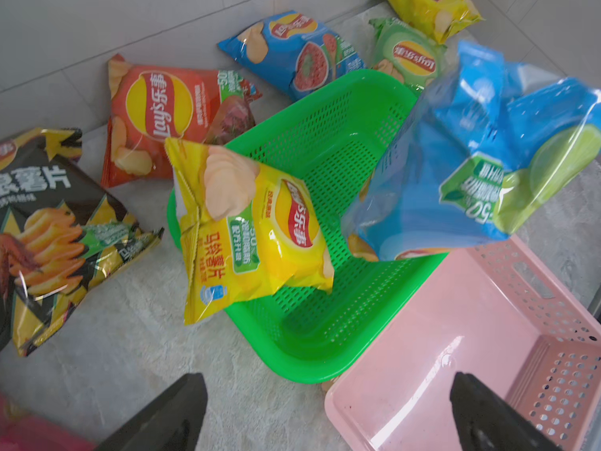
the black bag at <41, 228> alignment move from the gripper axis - 0.286 meters left / 0.030 meters down
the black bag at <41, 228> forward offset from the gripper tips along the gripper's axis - 0.173 meters
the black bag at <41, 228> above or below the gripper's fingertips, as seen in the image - above
